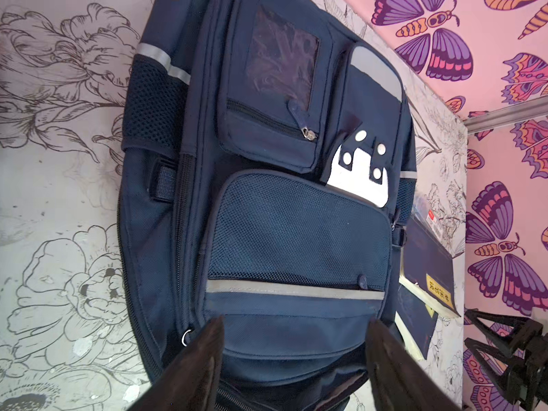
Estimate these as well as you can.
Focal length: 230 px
<question>Relative to the book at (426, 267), which way, left or right in the camera view, is the gripper's sideways misalignment?</question>
<answer>Left.</answer>
<question>Would packing the book away shrink the tally of items right of the gripper in the camera's view?</question>
<answer>Yes.</answer>
